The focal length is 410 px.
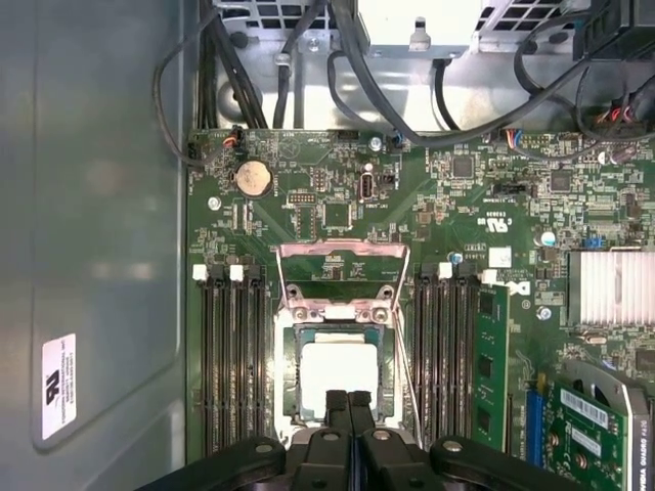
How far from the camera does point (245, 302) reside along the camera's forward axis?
0.235 metres

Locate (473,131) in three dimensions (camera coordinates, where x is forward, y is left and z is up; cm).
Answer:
(23.0, -8.4, 6.8)

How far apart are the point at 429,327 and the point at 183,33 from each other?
0.223 meters

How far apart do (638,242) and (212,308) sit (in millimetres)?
254

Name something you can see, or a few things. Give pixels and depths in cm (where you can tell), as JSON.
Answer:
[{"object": "cpu cover", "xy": [343, 249]}, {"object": "green memory stick", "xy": [490, 369], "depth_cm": 21.6}]

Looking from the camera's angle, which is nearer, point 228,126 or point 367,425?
point 367,425

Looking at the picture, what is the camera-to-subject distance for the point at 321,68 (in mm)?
253

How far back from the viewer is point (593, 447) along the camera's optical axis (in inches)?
7.29

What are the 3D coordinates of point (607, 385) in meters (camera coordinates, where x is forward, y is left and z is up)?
(0.181, -0.128, -0.061)

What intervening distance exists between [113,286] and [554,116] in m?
0.262

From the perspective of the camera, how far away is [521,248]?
0.238 m

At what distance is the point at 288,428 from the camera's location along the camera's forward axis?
0.235 meters

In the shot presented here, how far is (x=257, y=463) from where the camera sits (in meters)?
0.097

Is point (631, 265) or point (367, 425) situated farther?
point (631, 265)

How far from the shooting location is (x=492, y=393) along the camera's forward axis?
214 millimetres

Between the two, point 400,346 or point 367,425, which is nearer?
point 367,425

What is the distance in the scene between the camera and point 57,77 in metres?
0.117

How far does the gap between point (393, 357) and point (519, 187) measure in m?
0.121
